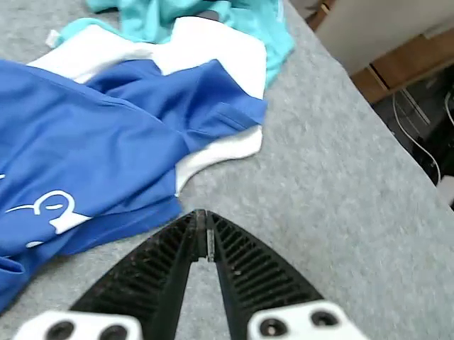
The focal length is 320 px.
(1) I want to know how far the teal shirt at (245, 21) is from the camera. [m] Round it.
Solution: 0.39 m.
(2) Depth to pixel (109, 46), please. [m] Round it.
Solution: That's 0.32 m.
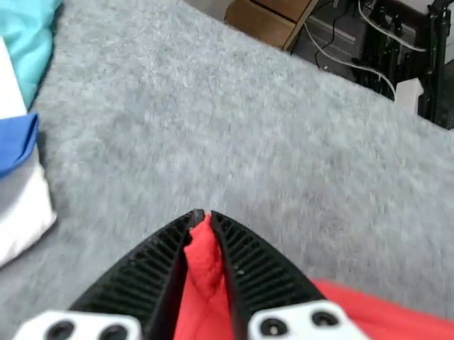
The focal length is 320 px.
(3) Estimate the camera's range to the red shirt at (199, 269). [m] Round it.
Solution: 0.12 m from the camera.
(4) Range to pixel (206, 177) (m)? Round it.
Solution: I'd estimate 0.19 m.
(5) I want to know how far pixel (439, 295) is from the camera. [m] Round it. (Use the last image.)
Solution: 0.20 m from the camera.
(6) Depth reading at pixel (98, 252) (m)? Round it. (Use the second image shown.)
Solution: 0.17 m or so.
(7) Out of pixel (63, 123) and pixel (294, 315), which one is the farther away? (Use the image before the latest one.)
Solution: I think pixel (63, 123).
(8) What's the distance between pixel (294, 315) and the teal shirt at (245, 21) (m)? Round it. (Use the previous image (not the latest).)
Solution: About 0.38 m.
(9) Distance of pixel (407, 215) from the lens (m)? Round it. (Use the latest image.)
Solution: That's 0.22 m.
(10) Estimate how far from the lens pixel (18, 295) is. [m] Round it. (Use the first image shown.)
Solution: About 0.28 m from the camera.
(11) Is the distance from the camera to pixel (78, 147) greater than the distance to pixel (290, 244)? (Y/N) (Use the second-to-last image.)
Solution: N
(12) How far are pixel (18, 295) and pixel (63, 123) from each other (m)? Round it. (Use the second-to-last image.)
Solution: Around 0.15 m, point to point.
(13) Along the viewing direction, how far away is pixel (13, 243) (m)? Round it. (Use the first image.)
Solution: I'd say 0.25 m.
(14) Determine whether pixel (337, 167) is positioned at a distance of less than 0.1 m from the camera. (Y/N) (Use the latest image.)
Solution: N
